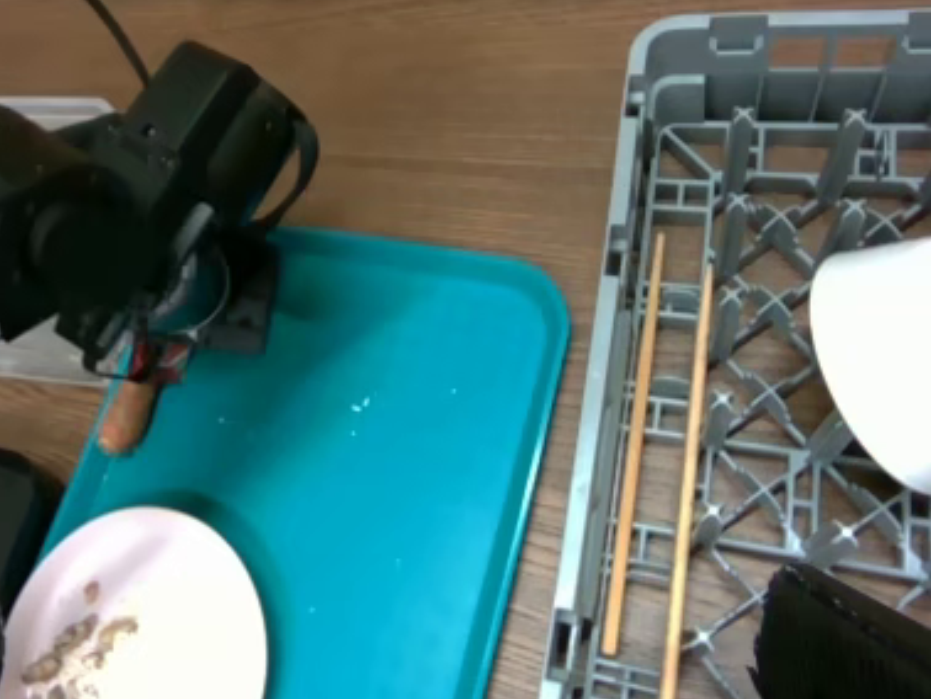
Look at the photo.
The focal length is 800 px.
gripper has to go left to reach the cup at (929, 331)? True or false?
False
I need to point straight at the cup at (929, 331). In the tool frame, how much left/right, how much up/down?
23 centimeters right, 7 centimeters down
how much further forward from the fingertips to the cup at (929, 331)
22 centimeters
